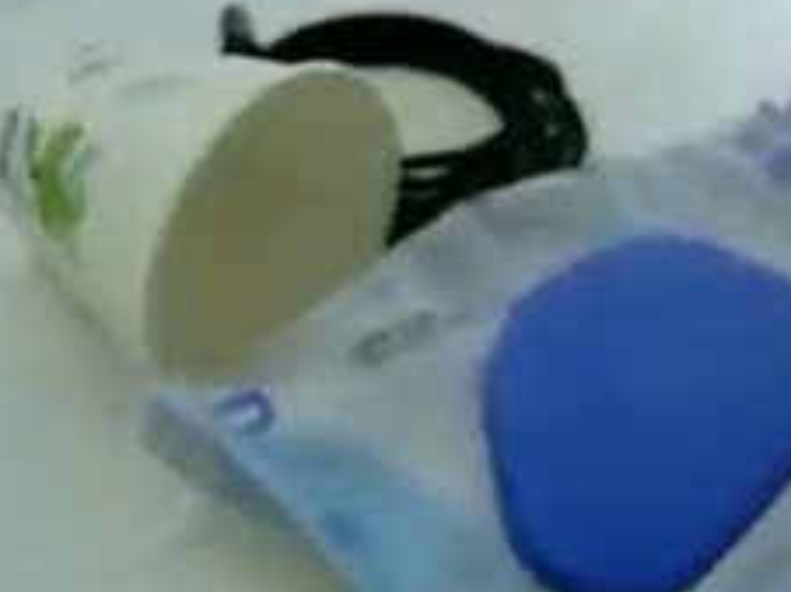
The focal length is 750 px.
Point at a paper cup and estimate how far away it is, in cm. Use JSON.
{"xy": [194, 197], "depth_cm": 11.6}
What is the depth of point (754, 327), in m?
0.166
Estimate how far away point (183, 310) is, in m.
0.125
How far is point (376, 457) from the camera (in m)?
0.140
